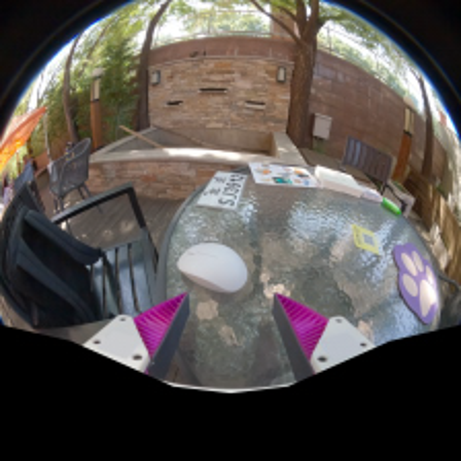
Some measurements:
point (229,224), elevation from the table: 0.000 m
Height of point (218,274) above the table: 0.030 m
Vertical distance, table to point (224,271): 0.031 m
